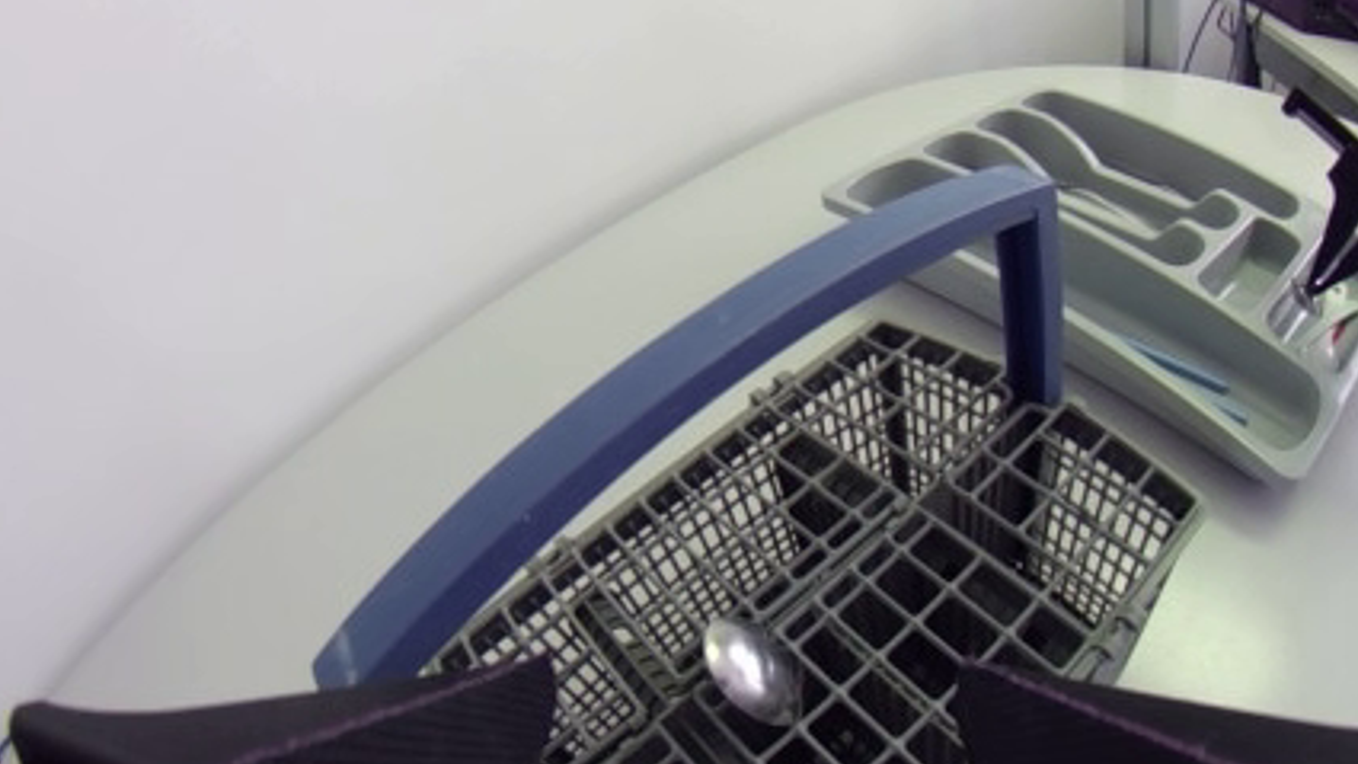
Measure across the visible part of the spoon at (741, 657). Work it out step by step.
True size ≈ 3.2 cm
Opposite edges: (711, 623), (793, 717)
Size in pixels = √((793 - 711)² + (717 - 623)²) = 125 px
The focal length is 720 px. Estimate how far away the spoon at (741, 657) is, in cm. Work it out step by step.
Distance from the camera = focal length × true size / size in pixels = 720 × 3.2 / 125 = 18.4 cm
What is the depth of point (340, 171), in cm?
45.5
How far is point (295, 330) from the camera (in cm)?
49.4
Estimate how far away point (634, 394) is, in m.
0.13
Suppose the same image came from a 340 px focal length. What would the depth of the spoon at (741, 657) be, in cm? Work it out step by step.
Distance from the camera = focal length × true size / size in pixels = 340 × 3.2 / 125 = 8.7 cm
